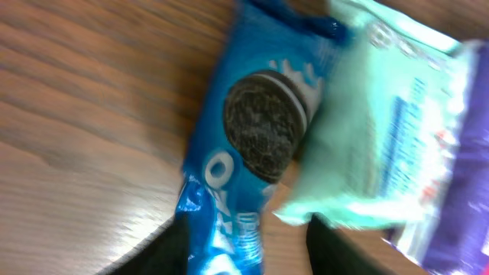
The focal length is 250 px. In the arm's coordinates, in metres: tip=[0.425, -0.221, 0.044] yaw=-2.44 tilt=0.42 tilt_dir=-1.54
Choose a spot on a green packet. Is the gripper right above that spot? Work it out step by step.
Green packet: pixel (380, 142)
Spot straight below the gripper: (238, 215)
Gap right in the image ≈ 0.064 m
Gap up in the image ≈ 0.030 m
Image right, in the arm's axes = (cos(yaw), sin(yaw)) = (cos(-2.44), sin(-2.44)) = (-0.764, -0.645)
Image up, in the arm's axes = (-sin(yaw), cos(yaw)) = (0.645, -0.764)
Move = gap right · image right + gap up · image up = 0.064 · (-0.764, -0.645) + 0.030 · (0.645, -0.764) = (-0.030, -0.064) m
New position = tip + move = (0.425, -0.221) + (-0.030, -0.064) = (0.395, -0.285) m
Distance to move = √((-0.030)² + (-0.064)²) = 0.071 m
Lined up (within 0.02 m)? 0.071 ≥ 0.02, so no
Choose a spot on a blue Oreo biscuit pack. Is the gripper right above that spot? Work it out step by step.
Blue Oreo biscuit pack: pixel (263, 98)
Spot straight below the gripper: (238, 215)
Gap right in the image ≈ 0.011 m
Gap up in the image ≈ 0.048 m
Image right, in the arm's axes = (cos(yaw), sin(yaw)) = (cos(-2.44), sin(-2.44)) = (-0.764, -0.645)
Image up, in the arm's axes = (-sin(yaw), cos(yaw)) = (0.645, -0.764)
Move = gap right · image right + gap up · image up = 0.011 · (-0.764, -0.645) + 0.048 · (0.645, -0.764) = (0.023, -0.044) m
New position = tip + move = (0.425, -0.221) + (0.023, -0.044) = (0.448, -0.265) m
Distance to move = √(0.023² + (-0.044)²) = 0.050 m
Lined up (within 0.02 m)? 0.050 ≥ 0.02, so no
